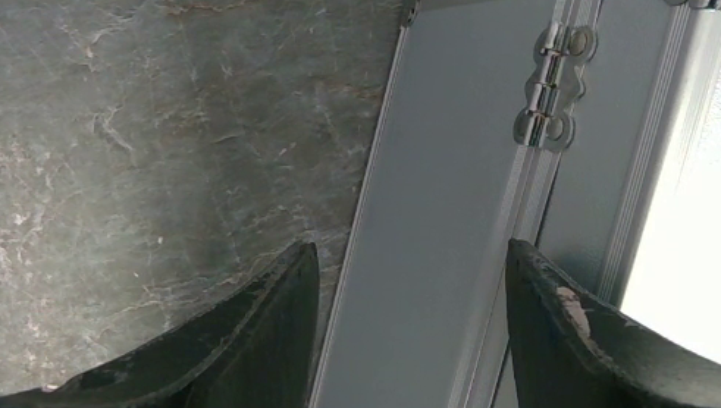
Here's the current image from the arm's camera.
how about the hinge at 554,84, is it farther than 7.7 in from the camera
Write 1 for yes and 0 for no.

0

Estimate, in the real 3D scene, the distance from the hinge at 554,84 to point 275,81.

About 5.1 in apart.

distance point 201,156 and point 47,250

Close to 2.5 in.

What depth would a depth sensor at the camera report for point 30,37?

8.7 in.

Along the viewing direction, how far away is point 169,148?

Depth: 9.6 in.

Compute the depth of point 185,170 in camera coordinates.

I'd estimate 9.7 in.

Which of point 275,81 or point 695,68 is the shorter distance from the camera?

Point 695,68 is nearer.

